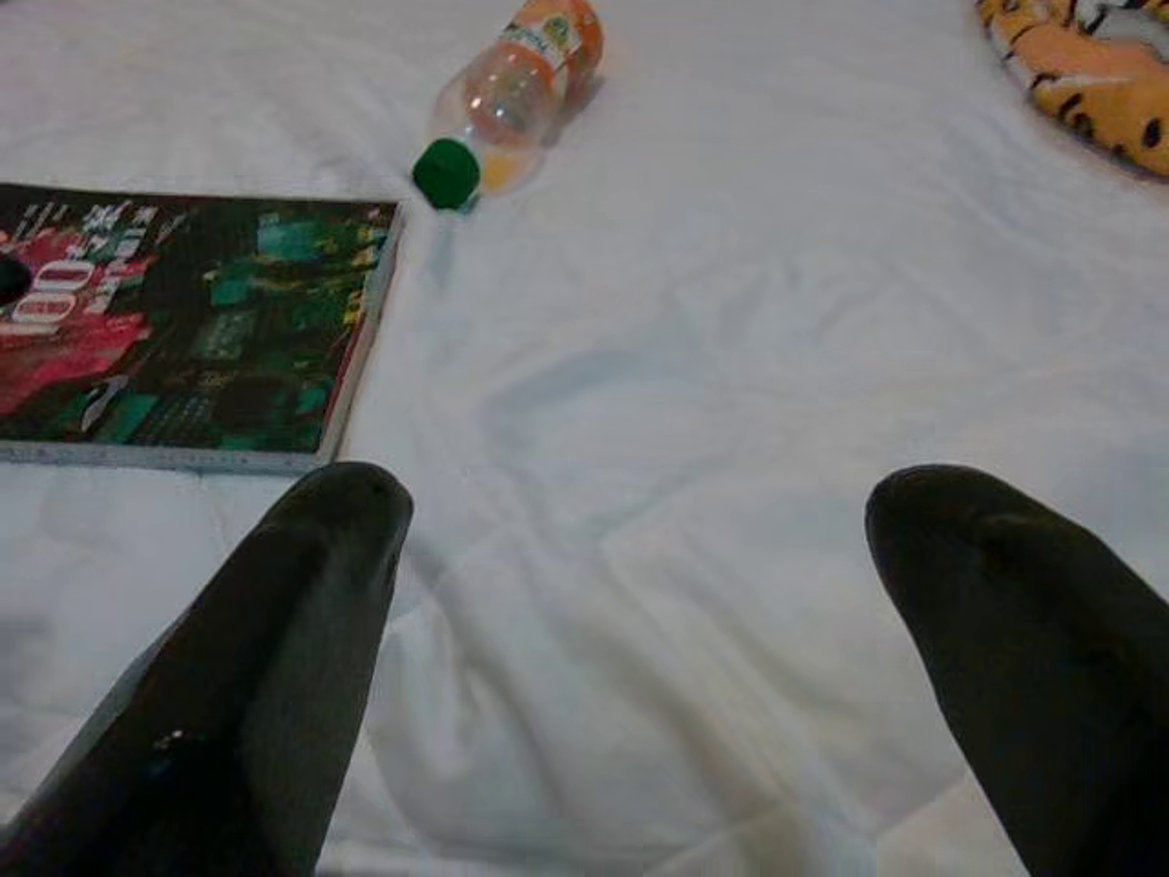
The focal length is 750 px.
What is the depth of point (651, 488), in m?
0.264
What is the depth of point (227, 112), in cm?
42.7
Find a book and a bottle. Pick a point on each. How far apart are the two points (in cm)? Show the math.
Book: pixel (189, 329), depth ≈ 30.0 cm
Bottle: pixel (497, 110), depth ≈ 41.0 cm
Difference in the image plane ≈ 17.6 cm
Depth difference = 41.0 - 30.0 = 11.0 cm
Distance = sqrt(difference in the image plane^2 + depth difference^2) = sqrt(17.6^2 + 11.0^2) = 20.8 cm
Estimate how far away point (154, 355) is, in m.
0.292
